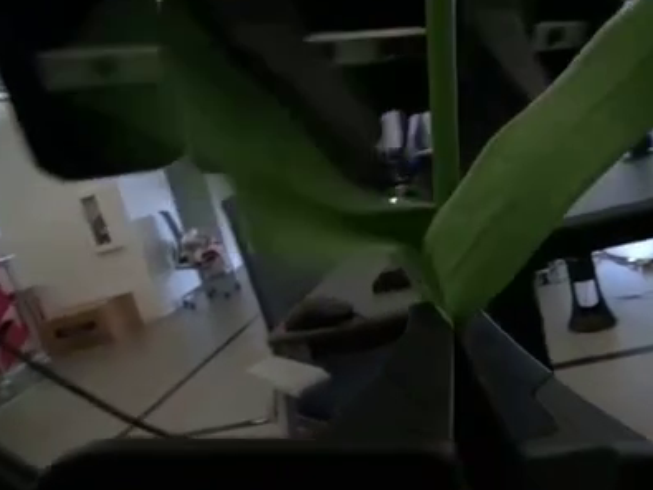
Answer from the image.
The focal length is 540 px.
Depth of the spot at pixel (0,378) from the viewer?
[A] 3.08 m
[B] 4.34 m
B
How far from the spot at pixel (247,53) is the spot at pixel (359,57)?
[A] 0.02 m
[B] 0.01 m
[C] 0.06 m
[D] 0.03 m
C
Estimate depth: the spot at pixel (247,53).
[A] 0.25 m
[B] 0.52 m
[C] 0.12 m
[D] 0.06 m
C
